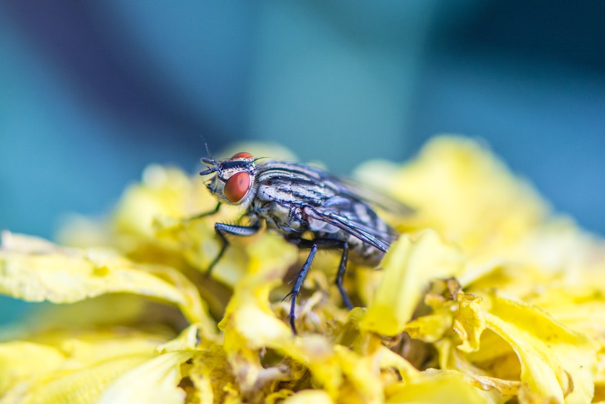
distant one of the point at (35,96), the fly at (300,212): point at (35,96)
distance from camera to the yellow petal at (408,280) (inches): 1.5
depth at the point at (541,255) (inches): 2.2
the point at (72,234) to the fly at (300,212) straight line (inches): 0.8
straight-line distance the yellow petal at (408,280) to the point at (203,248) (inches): 0.6
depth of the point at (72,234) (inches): 2.4
